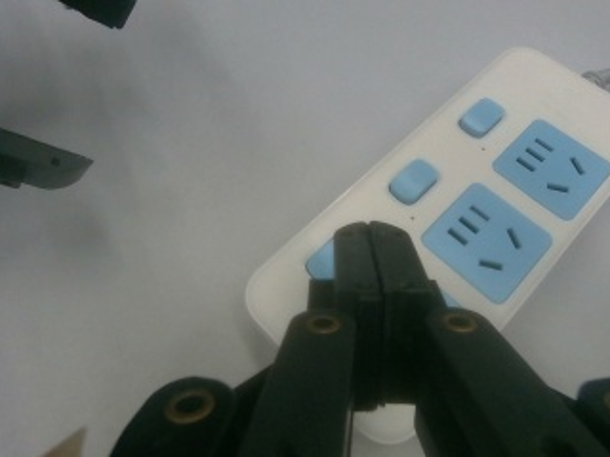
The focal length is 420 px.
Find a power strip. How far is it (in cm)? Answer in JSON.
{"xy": [492, 185], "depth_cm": 15.2}
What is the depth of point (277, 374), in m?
0.060
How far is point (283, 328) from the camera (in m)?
0.130
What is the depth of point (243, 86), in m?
0.206
